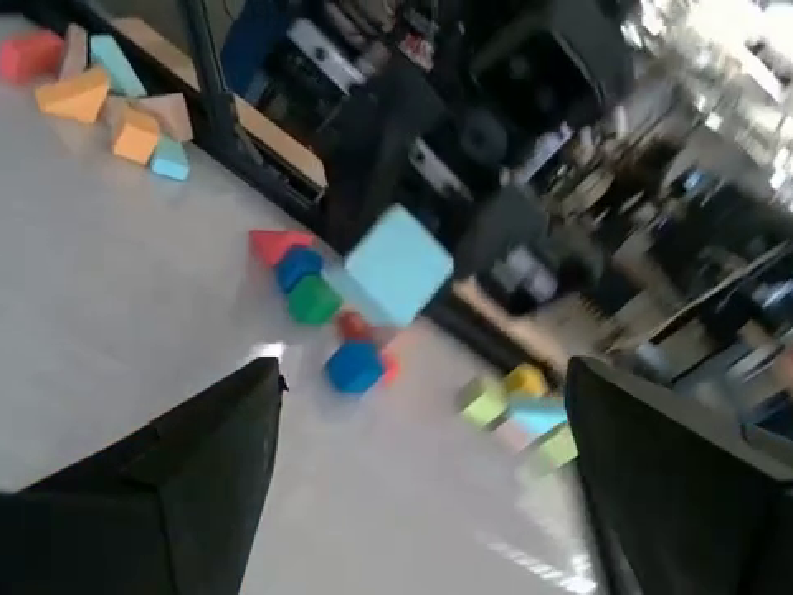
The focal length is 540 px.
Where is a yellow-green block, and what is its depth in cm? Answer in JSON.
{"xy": [484, 399], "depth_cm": 50.2}
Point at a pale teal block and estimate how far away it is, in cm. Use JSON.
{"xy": [106, 52], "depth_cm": 46.9}
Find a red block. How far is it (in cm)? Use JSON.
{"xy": [28, 52], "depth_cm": 41.5}
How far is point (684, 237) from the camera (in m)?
3.41
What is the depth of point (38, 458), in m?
0.25
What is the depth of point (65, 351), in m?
0.30
